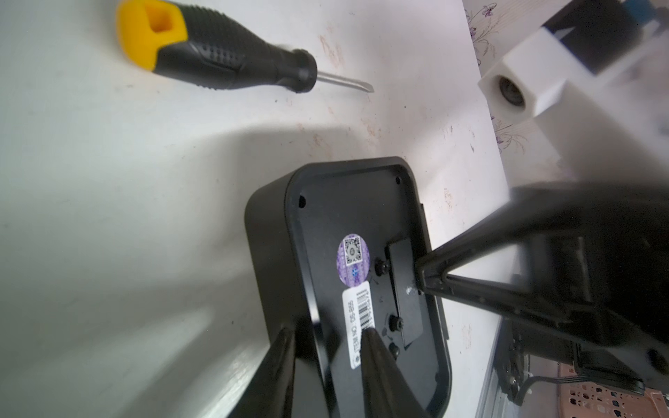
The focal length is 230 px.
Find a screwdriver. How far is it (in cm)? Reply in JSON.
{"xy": [184, 42], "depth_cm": 8.0}
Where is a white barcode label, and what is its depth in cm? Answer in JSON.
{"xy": [356, 296], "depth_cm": 10.3}
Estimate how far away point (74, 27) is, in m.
0.08
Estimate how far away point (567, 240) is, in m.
0.10
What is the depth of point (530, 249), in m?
0.10
